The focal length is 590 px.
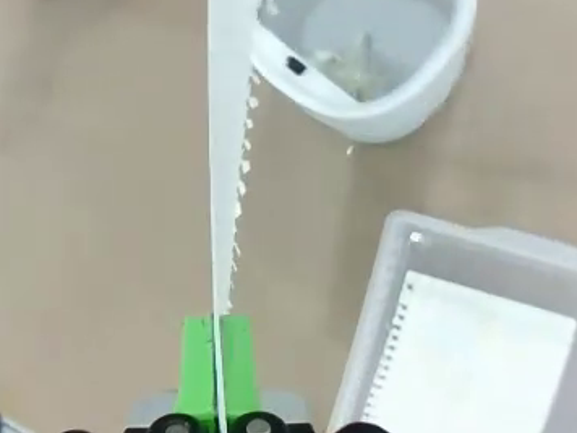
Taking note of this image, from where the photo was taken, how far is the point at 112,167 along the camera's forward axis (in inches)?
20.03

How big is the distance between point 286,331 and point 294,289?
1.41 inches

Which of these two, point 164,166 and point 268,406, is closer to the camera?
point 268,406

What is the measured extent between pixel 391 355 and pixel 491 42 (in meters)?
0.258

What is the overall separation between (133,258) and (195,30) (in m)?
0.207

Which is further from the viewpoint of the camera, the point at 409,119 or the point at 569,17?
the point at 569,17

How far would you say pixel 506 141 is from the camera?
0.429m

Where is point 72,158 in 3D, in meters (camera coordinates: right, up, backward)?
(-0.200, 0.054, -0.519)

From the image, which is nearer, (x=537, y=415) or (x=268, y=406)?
(x=268, y=406)

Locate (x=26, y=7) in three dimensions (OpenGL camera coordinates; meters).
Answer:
(-0.265, 0.213, -0.531)

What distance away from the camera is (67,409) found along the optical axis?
0.529 metres

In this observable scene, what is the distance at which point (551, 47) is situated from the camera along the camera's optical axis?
0.418 m

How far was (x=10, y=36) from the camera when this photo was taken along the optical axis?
0.536 meters

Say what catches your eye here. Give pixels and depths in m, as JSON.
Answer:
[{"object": "white round bin", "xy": [367, 18], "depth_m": 0.444}, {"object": "white basket", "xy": [529, 252], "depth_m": 0.364}]

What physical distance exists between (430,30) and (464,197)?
132mm

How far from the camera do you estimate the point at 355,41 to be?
0.447 metres

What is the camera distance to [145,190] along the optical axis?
0.501 meters

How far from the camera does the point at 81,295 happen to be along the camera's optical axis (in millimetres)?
520
